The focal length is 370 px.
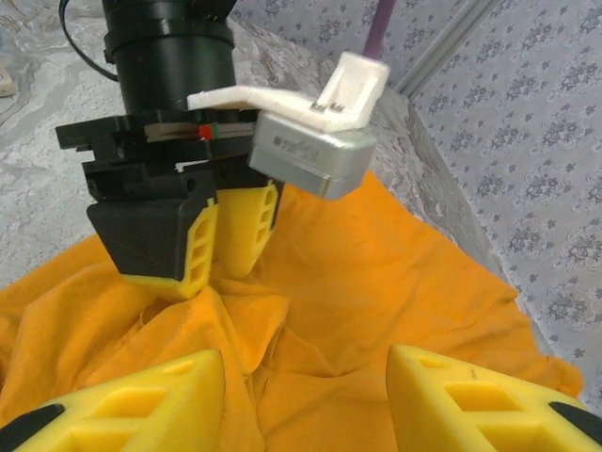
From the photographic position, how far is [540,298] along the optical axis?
0.55m

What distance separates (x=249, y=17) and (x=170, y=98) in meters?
0.58

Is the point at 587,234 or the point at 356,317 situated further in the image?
the point at 587,234

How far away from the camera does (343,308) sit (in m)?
0.33

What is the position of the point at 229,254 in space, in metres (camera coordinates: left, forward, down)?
(0.046, 0.229, 0.018)

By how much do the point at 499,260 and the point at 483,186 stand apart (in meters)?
0.15

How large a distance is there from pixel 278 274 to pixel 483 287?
0.931ft

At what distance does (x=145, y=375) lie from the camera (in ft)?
0.25

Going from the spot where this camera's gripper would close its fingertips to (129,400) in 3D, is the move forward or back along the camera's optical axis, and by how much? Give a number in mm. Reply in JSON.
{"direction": "back", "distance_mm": 22}

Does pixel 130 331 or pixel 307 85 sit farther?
pixel 307 85

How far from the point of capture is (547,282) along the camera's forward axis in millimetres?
543

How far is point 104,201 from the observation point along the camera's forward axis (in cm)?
17.0

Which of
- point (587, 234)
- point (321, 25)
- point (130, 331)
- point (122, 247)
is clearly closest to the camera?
point (122, 247)

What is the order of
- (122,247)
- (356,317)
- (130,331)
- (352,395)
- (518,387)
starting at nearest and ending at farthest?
1. (518,387)
2. (122,247)
3. (130,331)
4. (352,395)
5. (356,317)

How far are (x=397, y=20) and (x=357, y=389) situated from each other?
0.70 metres

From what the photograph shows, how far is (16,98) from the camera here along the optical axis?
0.953 feet

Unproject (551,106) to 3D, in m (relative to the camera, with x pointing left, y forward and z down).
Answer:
(-0.397, 0.579, -0.190)

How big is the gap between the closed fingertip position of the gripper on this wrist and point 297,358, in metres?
0.17

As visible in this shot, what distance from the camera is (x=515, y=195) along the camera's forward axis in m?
0.60

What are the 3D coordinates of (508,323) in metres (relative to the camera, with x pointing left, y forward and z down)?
(-0.248, 0.439, 0.117)

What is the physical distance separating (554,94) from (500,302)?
1.193ft

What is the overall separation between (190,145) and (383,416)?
238mm

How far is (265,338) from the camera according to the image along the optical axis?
0.22 m

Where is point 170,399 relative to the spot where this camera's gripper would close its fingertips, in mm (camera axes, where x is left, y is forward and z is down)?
(25, -27, -4)

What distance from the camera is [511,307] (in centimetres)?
46.3

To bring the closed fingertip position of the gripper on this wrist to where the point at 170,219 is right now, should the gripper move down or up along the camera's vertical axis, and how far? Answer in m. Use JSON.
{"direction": "up", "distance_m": 0.038}
